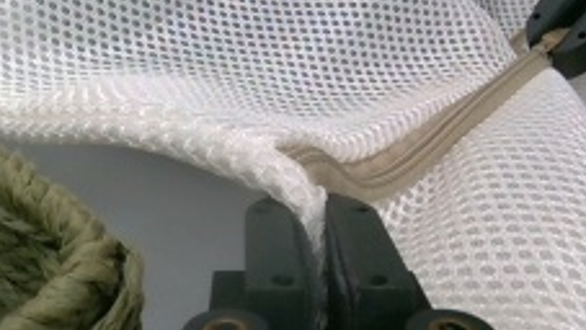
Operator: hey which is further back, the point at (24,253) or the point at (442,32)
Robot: the point at (442,32)
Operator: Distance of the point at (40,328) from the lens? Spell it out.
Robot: seven centimetres
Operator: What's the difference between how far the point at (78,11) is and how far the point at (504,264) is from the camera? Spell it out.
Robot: six centimetres
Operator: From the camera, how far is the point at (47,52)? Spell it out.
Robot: eighteen centimetres
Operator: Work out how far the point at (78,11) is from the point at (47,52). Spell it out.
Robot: two centimetres
